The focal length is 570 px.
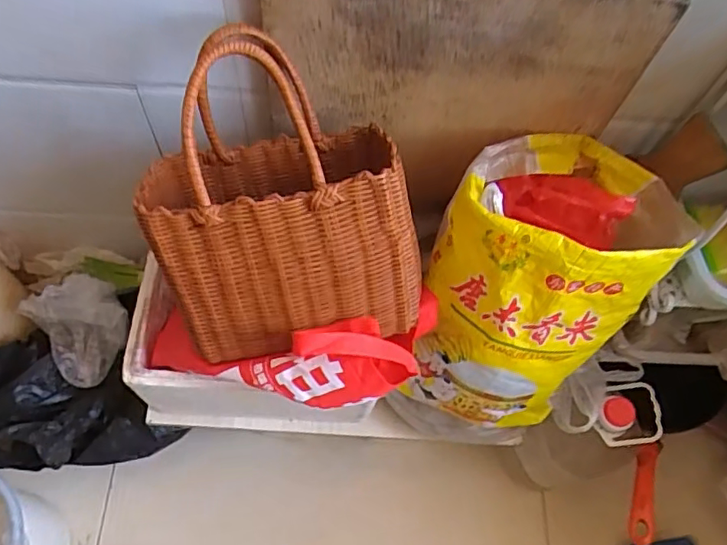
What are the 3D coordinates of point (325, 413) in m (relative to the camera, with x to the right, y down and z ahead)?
(-0.060, 0.223, 0.903)

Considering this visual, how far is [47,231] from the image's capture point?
3.274ft

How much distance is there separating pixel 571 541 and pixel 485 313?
2.052 feet

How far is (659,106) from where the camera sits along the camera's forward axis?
66.7cm

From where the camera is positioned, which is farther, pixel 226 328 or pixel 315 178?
pixel 226 328

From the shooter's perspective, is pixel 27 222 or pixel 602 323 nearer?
pixel 602 323

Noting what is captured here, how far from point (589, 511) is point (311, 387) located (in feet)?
2.21

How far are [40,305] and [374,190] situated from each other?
605 millimetres

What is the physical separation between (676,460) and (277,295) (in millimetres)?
802

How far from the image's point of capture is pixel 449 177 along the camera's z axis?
0.73m

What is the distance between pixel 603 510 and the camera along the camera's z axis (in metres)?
1.02

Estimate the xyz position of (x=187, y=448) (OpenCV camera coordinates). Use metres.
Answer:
(-0.333, 0.333, 1.081)

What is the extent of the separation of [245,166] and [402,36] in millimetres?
246

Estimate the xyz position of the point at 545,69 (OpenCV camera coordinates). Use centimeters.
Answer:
(18.7, -20.9, 58.8)

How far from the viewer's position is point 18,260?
1.05 meters

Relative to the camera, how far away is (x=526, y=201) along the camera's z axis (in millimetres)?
642

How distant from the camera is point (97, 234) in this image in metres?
1.01

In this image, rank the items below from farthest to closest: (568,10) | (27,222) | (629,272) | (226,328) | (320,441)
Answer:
(320,441), (27,222), (226,328), (629,272), (568,10)

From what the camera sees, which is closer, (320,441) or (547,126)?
(547,126)

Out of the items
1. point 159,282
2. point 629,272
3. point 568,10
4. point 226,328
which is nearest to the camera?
point 568,10

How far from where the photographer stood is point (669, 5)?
509mm

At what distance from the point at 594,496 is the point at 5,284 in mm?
1115

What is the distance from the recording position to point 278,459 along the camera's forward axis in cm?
110.2
